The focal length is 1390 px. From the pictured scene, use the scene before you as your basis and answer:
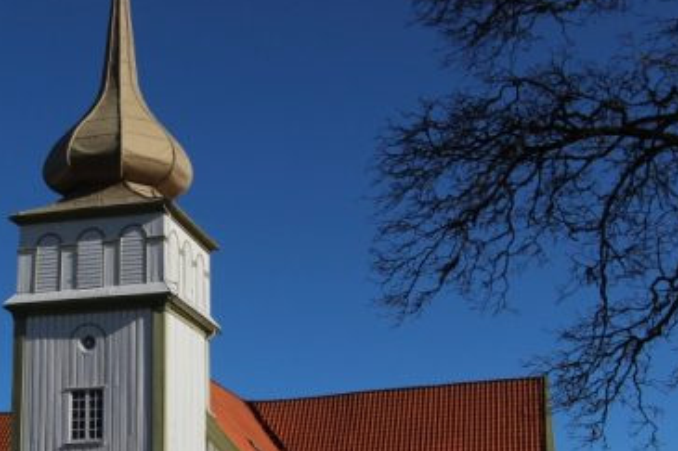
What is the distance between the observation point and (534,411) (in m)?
39.5

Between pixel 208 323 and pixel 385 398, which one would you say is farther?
pixel 385 398

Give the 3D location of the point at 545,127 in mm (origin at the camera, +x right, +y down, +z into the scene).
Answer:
(1901, -904, 13321)

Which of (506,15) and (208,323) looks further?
(208,323)

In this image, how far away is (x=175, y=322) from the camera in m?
32.8

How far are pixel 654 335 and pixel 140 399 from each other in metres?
19.7

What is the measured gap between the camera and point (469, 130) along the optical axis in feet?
44.2

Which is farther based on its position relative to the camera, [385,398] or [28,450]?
[385,398]

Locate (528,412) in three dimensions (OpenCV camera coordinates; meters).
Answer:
(5.24, 5.22, 39.07)

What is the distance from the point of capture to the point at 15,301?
3279 centimetres

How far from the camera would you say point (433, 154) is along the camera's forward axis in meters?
13.5

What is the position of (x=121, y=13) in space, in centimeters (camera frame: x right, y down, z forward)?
(-576, -561, 3696)

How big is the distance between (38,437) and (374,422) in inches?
479

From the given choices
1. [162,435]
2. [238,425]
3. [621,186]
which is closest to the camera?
[621,186]

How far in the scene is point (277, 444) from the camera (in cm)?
4114

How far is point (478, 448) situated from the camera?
127 ft

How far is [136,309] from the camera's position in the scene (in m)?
32.3

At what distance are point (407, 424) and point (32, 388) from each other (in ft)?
41.2

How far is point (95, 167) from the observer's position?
3413 centimetres

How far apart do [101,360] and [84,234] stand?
319 cm

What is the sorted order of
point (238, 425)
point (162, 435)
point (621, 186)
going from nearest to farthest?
point (621, 186) < point (162, 435) < point (238, 425)

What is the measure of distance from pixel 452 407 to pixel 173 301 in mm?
11590

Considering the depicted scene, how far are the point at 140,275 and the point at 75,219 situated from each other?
230 cm
